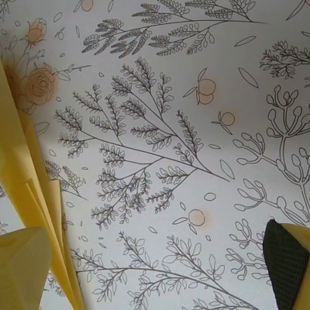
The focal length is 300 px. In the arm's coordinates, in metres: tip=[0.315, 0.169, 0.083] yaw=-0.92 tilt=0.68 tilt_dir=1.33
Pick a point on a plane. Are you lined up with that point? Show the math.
Plane: at (10, 132)
Spot straight below the gripper: (219, 200)
Error right in the image ~ -0.147 m
Error up in the image ~ 0.039 m
Image right, in the arm's axes = (cos(yaw), sin(yaw)) = (cos(-0.92), sin(-0.92)) = (0.606, -0.796)
Image up, in the arm's axes = (-sin(yaw), cos(yaw)) = (0.796, 0.606)
Move = error right * image right + error up * image up = -0.147 * (0.606, -0.796) + 0.039 * (0.796, 0.606) = (-0.058, 0.141) m
Goal = tip + move = (0.315, 0.169) + (-0.058, 0.141) = (0.257, 0.310) m
Length of the move = sqrt((-0.058)**2 + 0.141**2) = 0.152 m
Lined up (within 0.02 m)? 0.152 >= 0.02, so no
